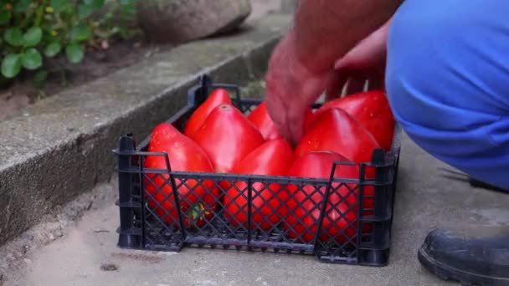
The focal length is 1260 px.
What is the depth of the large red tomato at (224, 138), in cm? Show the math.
Edge pixels: (215, 170), (257, 130)
Real size ~ 7.2 cm
Size in pixels = sqrt((257 - 215)**2 + (170 - 130)**2) = 58 px
Depth = focal length * real size / size in pixels = 1260 * 7.2 / 58 = 156.4 cm
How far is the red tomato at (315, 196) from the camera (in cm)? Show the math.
Edge pixels: (322, 151), (322, 240)
Real size ~ 10.4 cm
Size in pixels = 240 - 151 = 89 px
Depth = focal length * real size / size in pixels = 1260 * 10.4 / 89 = 147.2 cm
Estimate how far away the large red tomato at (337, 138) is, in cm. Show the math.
Edge pixels: (301, 138), (379, 146)
Real size ~ 9.5 cm
Size in pixels = sqrt((379 - 301)**2 + (146 - 138)**2) = 78 px
Depth = focal length * real size / size in pixels = 1260 * 9.5 / 78 = 153.5 cm
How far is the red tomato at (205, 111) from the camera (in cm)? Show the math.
Edge pixels: (183, 130), (228, 93)
Real size ~ 7.7 cm
Size in pixels = sqrt((228 - 183)**2 + (130 - 93)**2) = 58 px
Depth = focal length * real size / size in pixels = 1260 * 7.7 / 58 = 167.3 cm
